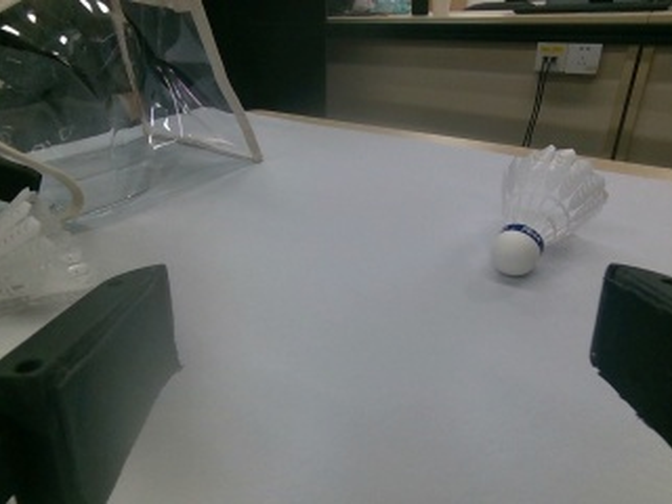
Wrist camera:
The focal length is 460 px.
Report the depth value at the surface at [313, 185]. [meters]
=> From the lens, the surface at [313, 185] is about 0.394 m away.
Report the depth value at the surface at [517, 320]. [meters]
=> From the lens, the surface at [517, 320] is about 0.222 m away.
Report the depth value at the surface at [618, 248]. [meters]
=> From the lens, the surface at [618, 248] is about 0.277 m away.
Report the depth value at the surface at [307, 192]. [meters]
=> From the lens, the surface at [307, 192] is about 0.385 m away.
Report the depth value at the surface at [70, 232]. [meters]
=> From the lens, the surface at [70, 232] is about 0.341 m away.
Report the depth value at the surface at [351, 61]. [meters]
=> From the lens, the surface at [351, 61] is about 1.686 m away.
